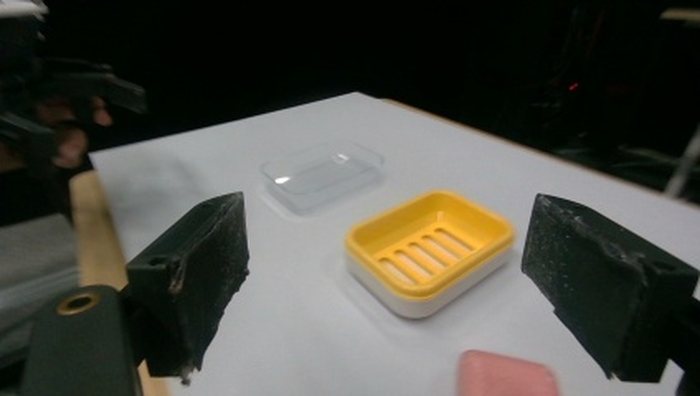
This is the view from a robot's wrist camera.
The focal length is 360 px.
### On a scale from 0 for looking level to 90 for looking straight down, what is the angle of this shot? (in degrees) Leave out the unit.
32

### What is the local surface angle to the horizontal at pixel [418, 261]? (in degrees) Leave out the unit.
6

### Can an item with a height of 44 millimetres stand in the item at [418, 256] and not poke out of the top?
Nope

